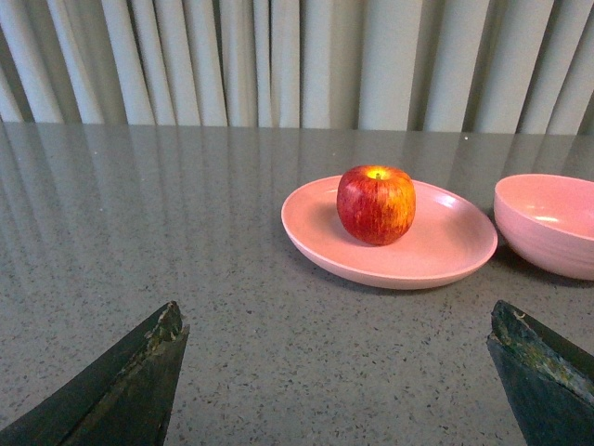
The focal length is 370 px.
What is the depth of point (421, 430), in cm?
19.4
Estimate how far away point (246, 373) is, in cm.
22.3
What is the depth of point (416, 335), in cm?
25.3
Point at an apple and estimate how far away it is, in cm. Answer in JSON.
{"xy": [377, 204], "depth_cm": 31.0}
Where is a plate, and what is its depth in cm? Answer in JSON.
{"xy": [446, 250], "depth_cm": 33.5}
